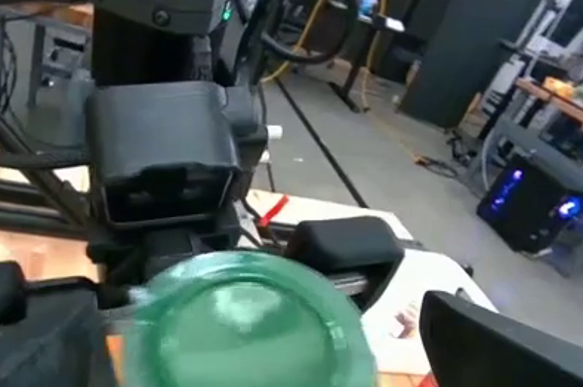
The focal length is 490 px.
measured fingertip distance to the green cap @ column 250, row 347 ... 0.02 metres
